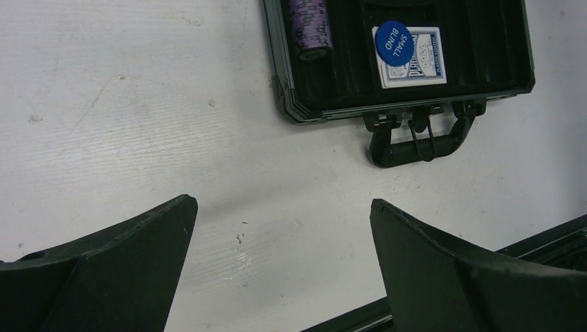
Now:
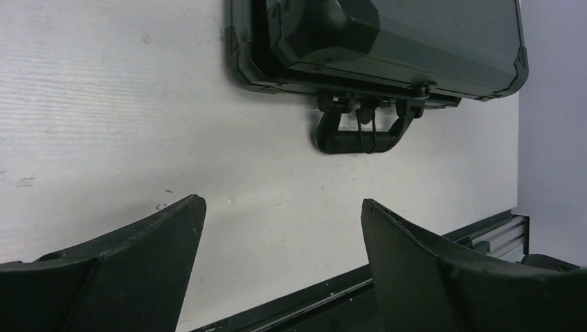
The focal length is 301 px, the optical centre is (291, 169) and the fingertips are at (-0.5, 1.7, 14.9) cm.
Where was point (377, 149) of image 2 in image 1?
[437, 154]
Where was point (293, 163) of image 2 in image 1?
[352, 181]
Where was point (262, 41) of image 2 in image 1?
[302, 85]
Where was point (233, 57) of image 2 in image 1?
[281, 102]
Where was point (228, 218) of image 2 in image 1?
[297, 240]
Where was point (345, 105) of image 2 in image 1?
[393, 120]
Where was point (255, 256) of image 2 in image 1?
[327, 272]
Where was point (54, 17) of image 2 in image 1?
[147, 104]
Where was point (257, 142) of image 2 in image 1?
[314, 169]
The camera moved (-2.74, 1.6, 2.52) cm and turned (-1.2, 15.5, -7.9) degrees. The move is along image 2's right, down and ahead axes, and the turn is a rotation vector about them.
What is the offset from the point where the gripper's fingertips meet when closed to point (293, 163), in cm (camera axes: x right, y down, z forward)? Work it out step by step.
In image 1: (352, 181)
Lens distortion: small
Without the rotation = (352, 181) rotated by (1.2, -15.5, 7.9) degrees = (268, 177)
Parallax in x = 268 − 293 = -25 px
Pixels from centre = 268 − 291 = -23 px
Depth = (focal length × move right − pixels from centre × move ahead) ÷ parallax = (301 × (-2.74) − (-23) × 2.52) ÷ (-25) = (-824.74 − (-57.96)) ÷ (-25) = -766.78 ÷ (-25) = 30.7 cm
Right of the camera = (x − centre x) × depth ÷ focal length = (293 − 291) × 30.7 ÷ 301 = 0.2 cm
Down from the camera = (y − centre y) × depth ÷ focal length = (163 − 169) × 30.7 ÷ 301 = -0.6 cm
From the fingertips = (right, down, depth) − fingertips = (0.2, -0.6, 30.7) − (-0.5, 1.7, 14.9) = (0.7, -2.3, 15.8) cm
Between the fingers? no
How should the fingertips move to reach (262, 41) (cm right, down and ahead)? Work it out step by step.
In image 1: (302, 85)
Lens distortion: small
Without the rotation = (302, 85) rotated by (1.2, -15.5, 7.9) degrees = (232, 73)
Parallax in y = 73 − 41 = 32 px
Pixels from centre = 73 − 169 = -96 px
Depth = (focal length × move down − pixels from centre × move ahead) ÷ parallax = (301 × 1.6 − (-96) × 2.52) ÷ 32 = (481.6 − (-241.92)) ÷ 32 = 723.52 ÷ 32 = 22.6 cm
Right of the camera ≈ -2.3 cm
Down from the camera ≈ -9.8 cm
From the fingertips = (right, down, depth) − fingertips = (-2.3, -9.8, 22.6) − (-0.5, 1.7, 14.9) = (-1.8, -11.5, 7.7) cm
Between the fingers? no
